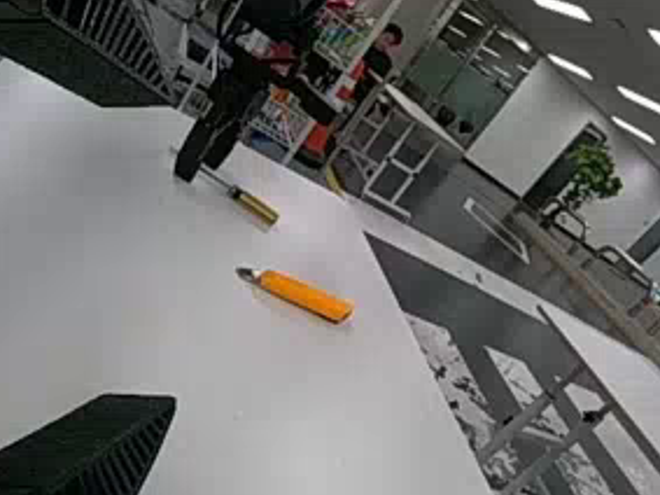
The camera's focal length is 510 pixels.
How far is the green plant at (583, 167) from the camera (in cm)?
756.3
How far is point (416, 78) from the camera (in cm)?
724.5
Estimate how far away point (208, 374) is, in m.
0.430
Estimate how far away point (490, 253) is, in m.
5.197
